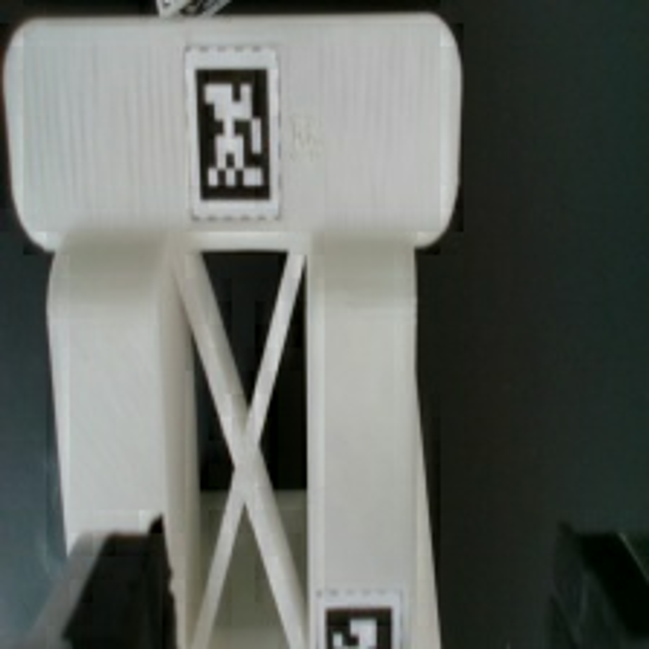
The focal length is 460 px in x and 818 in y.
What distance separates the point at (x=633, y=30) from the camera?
208 millimeters.

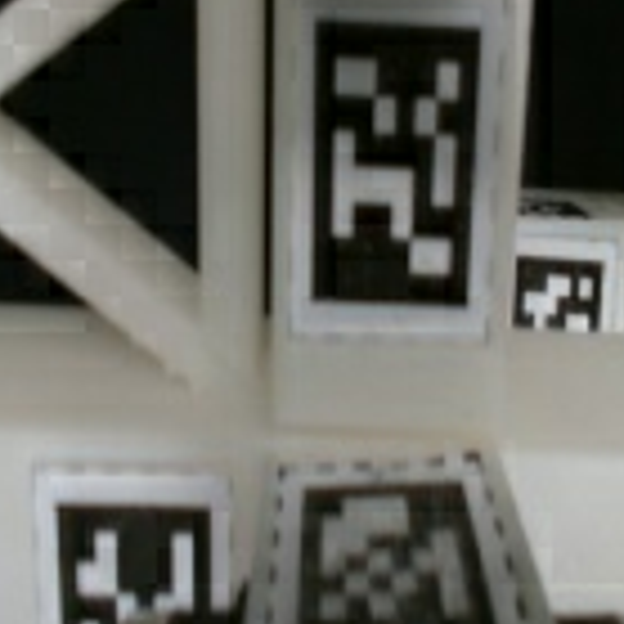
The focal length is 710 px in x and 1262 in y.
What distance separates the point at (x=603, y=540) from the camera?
96 millimeters.

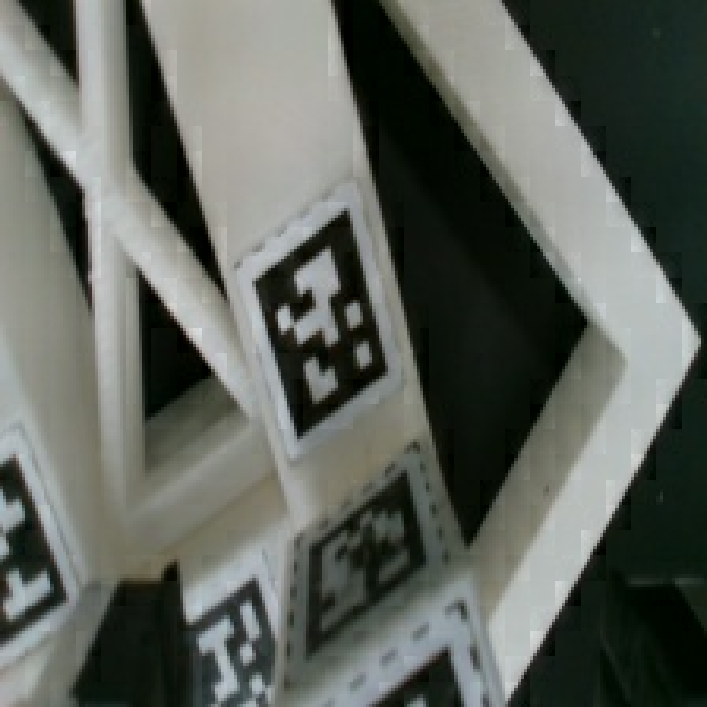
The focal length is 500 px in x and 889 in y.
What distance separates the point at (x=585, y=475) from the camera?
185 millimeters.

